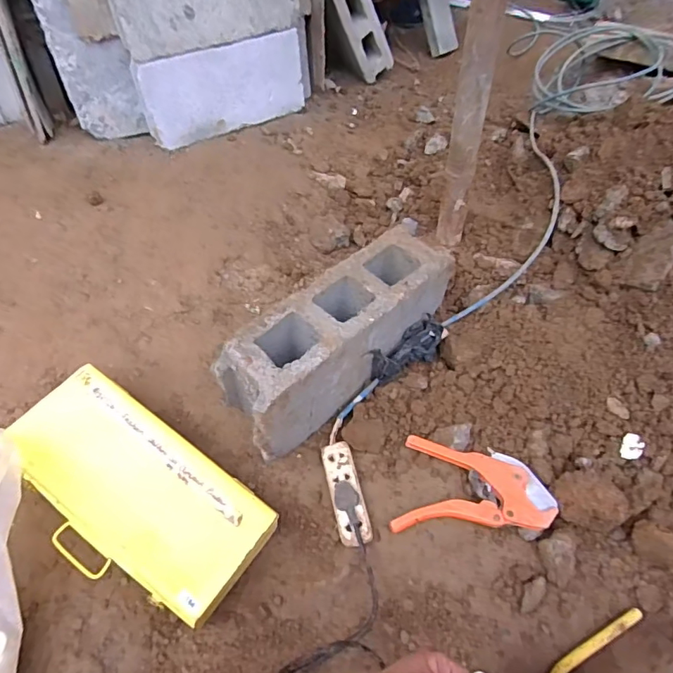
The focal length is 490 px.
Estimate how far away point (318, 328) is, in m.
0.700
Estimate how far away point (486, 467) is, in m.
0.658
